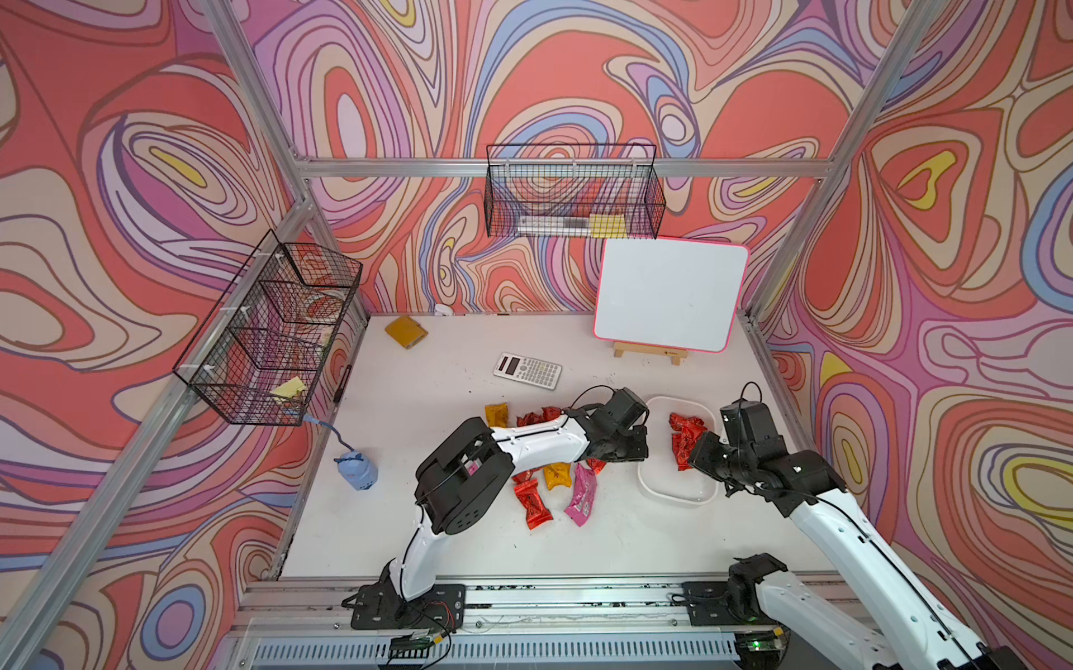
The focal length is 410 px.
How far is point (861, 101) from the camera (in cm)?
81.7
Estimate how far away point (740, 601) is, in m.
0.665
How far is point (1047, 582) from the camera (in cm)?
54.0
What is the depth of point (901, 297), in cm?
75.4
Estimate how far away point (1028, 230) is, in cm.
55.9
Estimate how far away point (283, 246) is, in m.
0.831
